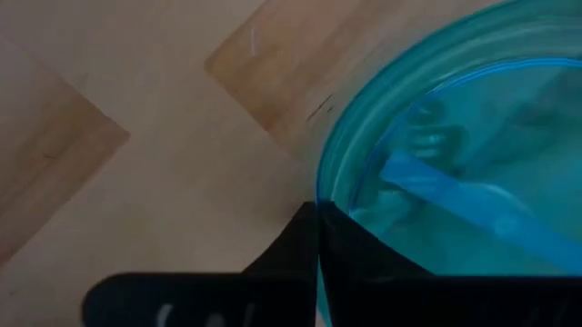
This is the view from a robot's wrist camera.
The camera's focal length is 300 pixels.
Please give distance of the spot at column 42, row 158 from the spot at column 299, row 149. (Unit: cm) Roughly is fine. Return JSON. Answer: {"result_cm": 7}
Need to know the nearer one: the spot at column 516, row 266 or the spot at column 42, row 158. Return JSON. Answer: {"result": "spot at column 42, row 158"}
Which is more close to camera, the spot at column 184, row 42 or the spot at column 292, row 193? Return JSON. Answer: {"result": "spot at column 184, row 42"}
